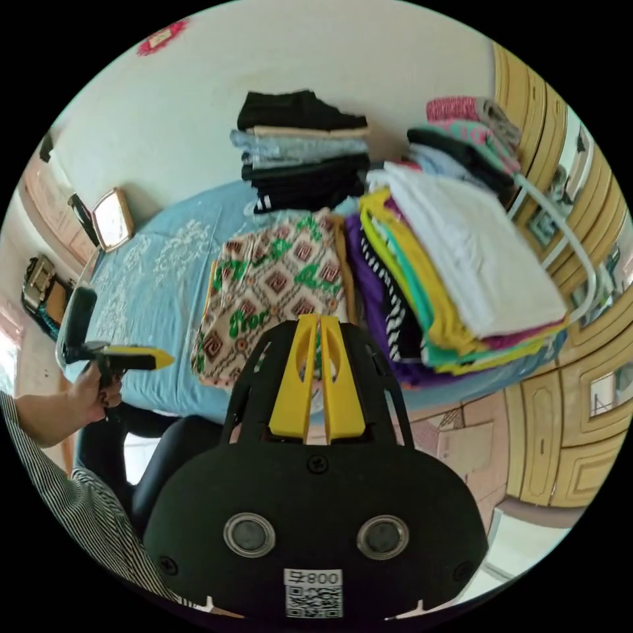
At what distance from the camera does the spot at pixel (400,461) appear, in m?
~0.043 m
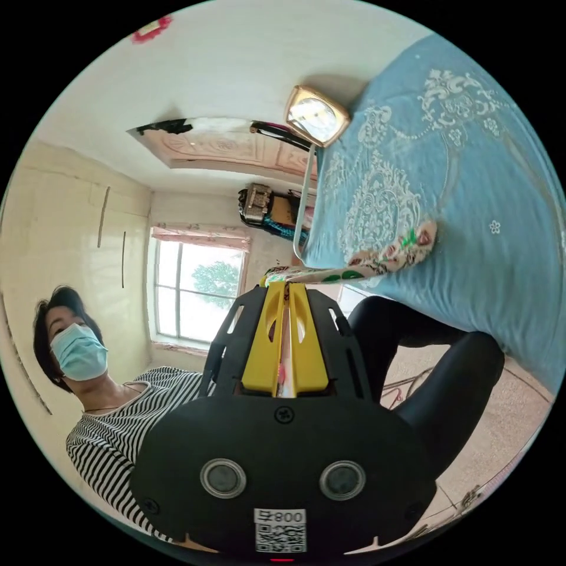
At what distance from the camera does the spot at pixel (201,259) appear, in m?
~3.548 m
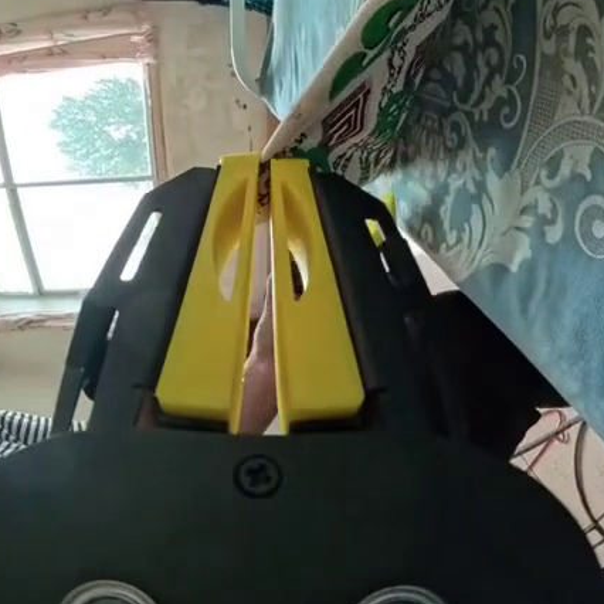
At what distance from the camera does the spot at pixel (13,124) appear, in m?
~2.851 m
